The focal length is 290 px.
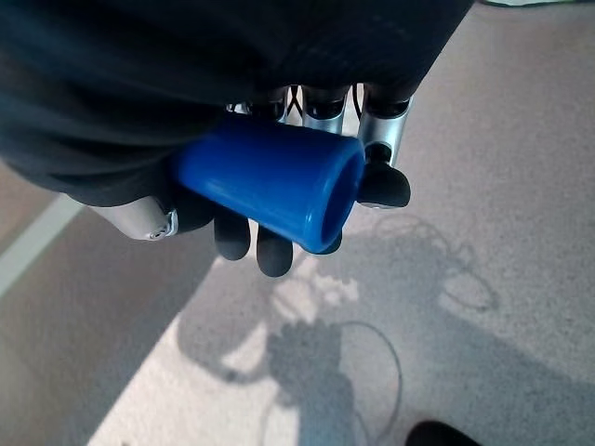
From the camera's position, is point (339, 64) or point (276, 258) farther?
point (276, 258)

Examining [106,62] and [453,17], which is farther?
[453,17]

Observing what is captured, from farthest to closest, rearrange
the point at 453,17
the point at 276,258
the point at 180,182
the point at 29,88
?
the point at 276,258 → the point at 180,182 → the point at 453,17 → the point at 29,88

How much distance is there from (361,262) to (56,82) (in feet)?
1.427

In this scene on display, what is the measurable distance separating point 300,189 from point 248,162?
1.7 centimetres

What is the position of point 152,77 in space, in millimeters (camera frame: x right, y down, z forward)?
(-19, -24, 44)

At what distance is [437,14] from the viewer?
0.212 ft

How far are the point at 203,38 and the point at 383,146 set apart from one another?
105 millimetres

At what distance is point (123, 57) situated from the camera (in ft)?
0.125

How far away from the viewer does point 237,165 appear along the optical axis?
86mm

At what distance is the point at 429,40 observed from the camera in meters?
0.072

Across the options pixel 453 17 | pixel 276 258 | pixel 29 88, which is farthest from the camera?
pixel 276 258

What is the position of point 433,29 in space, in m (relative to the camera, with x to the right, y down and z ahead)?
(0.035, -0.049, 0.069)

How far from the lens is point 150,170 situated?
3.11 inches

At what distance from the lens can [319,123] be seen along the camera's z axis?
135mm

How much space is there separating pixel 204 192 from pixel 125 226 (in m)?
0.027

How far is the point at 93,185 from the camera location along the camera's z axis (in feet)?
0.221

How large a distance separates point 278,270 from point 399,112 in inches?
3.34

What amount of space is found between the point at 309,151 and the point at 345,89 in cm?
5.8

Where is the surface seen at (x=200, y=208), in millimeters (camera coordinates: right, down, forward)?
(-32, -11, 113)

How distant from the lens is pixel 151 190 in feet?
0.281

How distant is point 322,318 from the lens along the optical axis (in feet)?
1.386

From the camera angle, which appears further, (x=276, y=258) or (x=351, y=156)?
(x=276, y=258)
